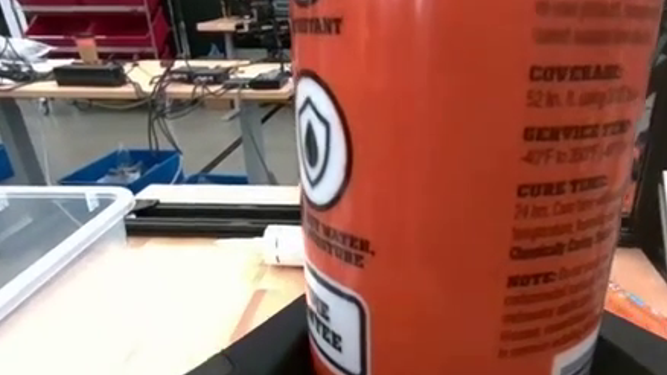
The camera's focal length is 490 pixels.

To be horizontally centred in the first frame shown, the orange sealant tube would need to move left.
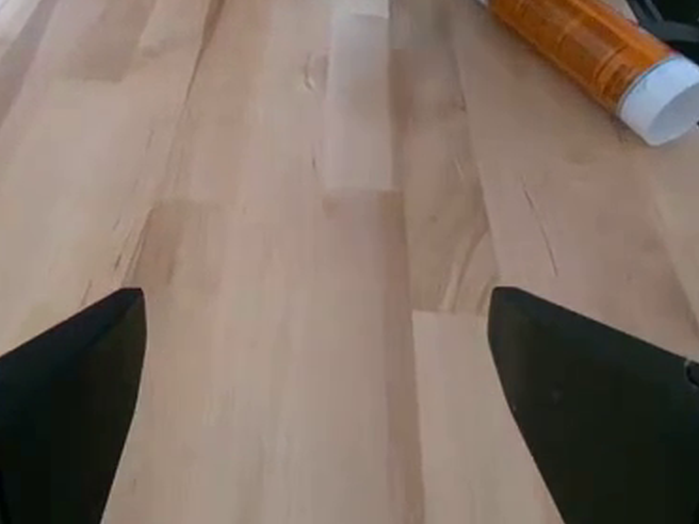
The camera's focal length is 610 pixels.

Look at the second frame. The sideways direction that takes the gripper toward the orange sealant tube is right.
